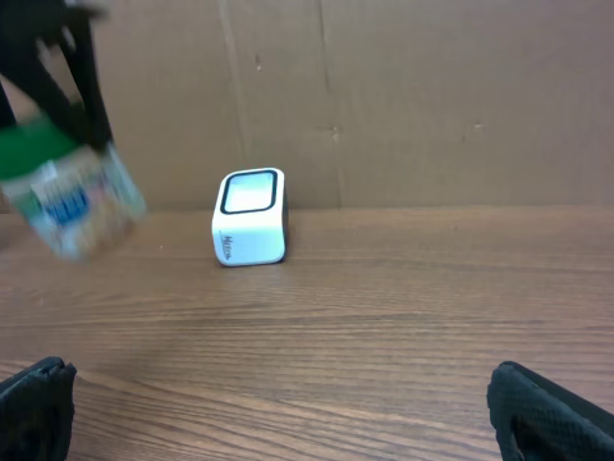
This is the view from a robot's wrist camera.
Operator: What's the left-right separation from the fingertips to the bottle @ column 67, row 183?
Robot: Left by 5.0 inches.
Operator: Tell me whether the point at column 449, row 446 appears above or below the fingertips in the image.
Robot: Below.
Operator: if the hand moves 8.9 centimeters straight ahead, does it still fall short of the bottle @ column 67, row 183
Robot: Yes.
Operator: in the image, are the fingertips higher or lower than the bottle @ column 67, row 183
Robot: Lower.
